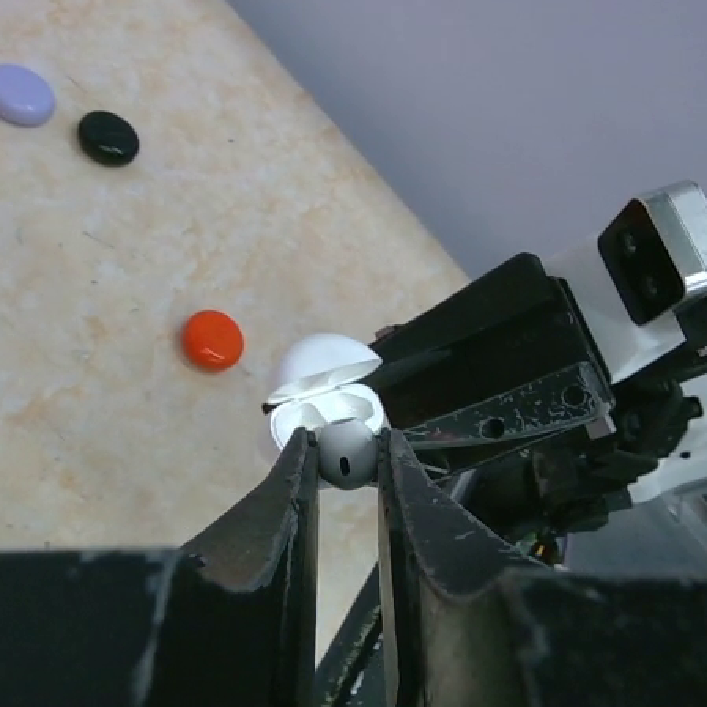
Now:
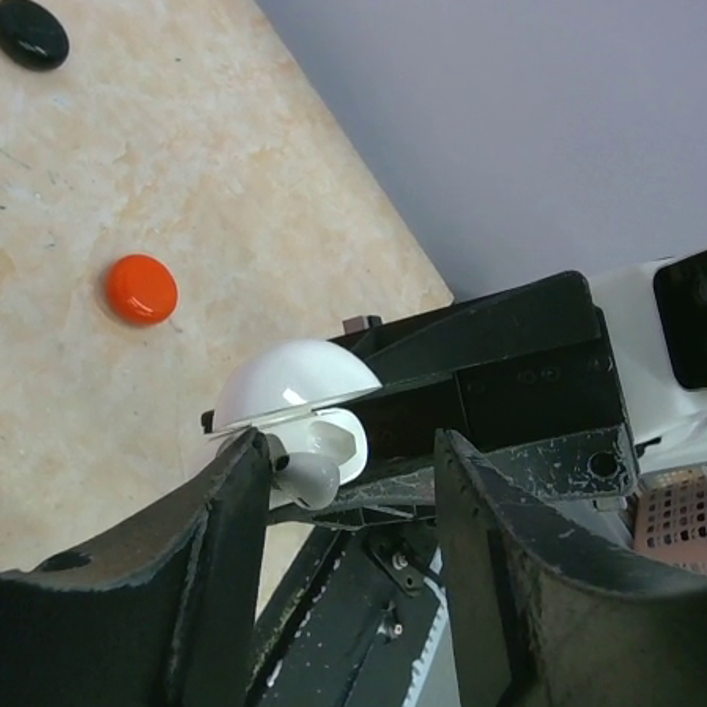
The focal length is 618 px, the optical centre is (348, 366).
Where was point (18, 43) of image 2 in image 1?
[99, 147]
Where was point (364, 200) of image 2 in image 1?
[410, 242]
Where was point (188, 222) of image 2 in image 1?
[249, 279]
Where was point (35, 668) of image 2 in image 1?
on the gripper
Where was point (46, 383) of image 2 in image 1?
[138, 426]
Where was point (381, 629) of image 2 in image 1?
hidden
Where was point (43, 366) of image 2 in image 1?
[134, 411]
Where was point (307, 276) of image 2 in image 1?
[362, 316]
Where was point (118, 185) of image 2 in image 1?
[187, 253]
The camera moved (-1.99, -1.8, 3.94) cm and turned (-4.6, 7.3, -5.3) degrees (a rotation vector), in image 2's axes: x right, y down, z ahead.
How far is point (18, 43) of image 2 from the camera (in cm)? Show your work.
Match in image 1: (99, 147)
Lens distortion: small
Corrected for the turn = (99, 147) rotated by (4.6, -7.3, 5.3) degrees = (18, 45)
Parallax in y = 45 - 43 = 2 px, too small to triangulate
Depth ≈ 40.3 cm
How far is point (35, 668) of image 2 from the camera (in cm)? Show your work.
Match in image 1: it moves with the camera, so can't triangulate
Depth ≈ 4.8 cm
